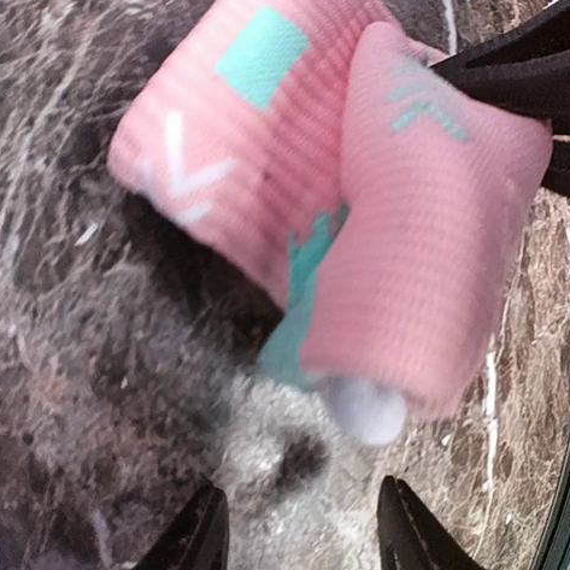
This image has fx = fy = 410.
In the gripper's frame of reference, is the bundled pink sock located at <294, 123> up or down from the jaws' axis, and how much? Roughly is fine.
That's 8 centimeters up, gripper frame.

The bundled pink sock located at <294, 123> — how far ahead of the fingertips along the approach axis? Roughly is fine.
Something like 2 centimeters.

